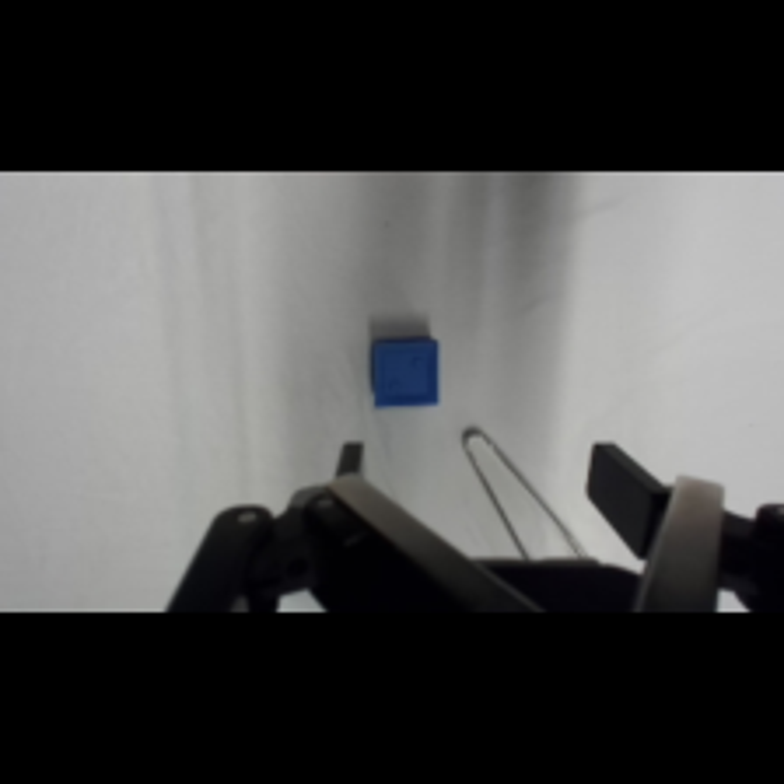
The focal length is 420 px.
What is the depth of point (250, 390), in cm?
40.7
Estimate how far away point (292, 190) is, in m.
0.374
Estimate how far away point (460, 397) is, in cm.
42.1
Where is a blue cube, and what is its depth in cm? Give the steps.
Pixel: (404, 372)
Endpoints: (402, 339), (406, 402)
Size in the image = sqrt((406 - 402)**2 + (402 - 339)**2) = 63 px
Physical size ~ 5.5 cm
Depth = focal length * physical size / size in the image = 420 * 5.5 / 63 = 36.7 cm
